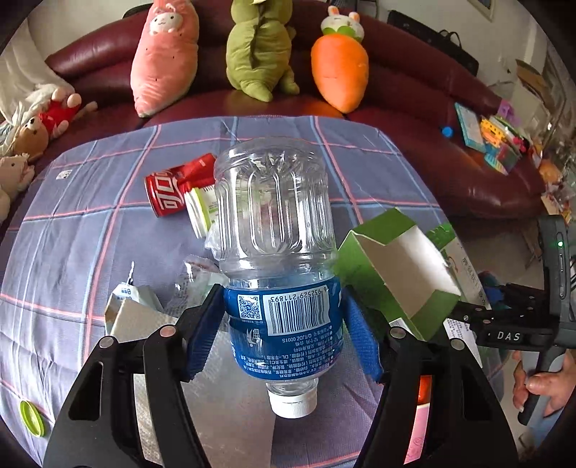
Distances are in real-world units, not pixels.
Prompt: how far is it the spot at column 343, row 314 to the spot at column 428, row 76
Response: 1.321m

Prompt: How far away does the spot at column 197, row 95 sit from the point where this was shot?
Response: 0.630m

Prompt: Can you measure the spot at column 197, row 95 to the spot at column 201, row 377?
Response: 0.814m

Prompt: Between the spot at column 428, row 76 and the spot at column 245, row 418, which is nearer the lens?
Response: the spot at column 245, row 418

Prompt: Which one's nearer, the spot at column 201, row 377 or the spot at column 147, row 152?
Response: the spot at column 201, row 377

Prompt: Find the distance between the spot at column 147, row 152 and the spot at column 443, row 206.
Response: 0.804m

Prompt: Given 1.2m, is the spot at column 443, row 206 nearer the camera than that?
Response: yes

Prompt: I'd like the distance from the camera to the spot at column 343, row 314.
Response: 0.105m

